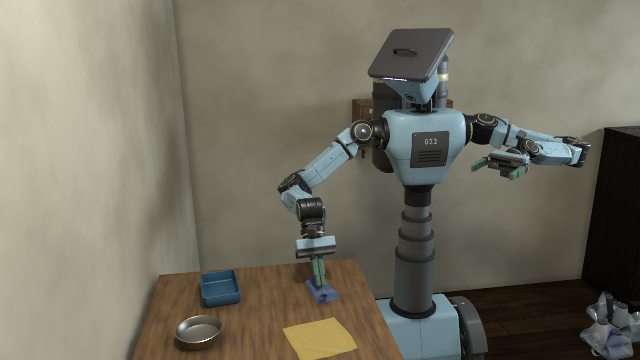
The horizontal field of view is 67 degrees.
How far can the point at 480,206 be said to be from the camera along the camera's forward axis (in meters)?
2.735

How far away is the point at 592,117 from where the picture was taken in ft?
8.776

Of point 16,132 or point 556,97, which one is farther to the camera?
point 556,97

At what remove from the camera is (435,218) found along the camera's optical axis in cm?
271.5

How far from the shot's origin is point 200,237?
254.0cm

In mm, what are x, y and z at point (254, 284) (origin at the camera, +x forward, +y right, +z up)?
(1408, -190, -304)

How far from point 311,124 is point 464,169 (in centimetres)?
88.7

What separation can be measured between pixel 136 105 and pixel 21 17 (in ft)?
2.228

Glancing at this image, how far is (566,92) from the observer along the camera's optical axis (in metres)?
2.607

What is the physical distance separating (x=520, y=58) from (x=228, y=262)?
1.874m

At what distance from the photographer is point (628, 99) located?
2.675m

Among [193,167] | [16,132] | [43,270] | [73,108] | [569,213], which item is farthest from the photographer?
[569,213]

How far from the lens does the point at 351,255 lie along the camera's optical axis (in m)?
2.704

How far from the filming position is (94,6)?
1028 millimetres

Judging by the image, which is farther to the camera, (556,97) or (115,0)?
(556,97)

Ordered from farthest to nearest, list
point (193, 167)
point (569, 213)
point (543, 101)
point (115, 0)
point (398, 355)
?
point (569, 213)
point (543, 101)
point (193, 167)
point (115, 0)
point (398, 355)

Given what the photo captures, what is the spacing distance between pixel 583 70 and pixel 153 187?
2286 mm

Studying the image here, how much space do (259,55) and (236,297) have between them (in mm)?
1363

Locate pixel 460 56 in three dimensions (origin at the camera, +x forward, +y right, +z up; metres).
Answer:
(2.461, 0.714, 0.628)

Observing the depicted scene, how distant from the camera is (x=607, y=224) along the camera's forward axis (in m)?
2.728

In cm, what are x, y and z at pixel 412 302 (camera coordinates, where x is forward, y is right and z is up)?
(197.1, 37.7, -49.9)

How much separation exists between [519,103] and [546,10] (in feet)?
1.565

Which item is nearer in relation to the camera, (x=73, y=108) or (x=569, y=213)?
(x=73, y=108)
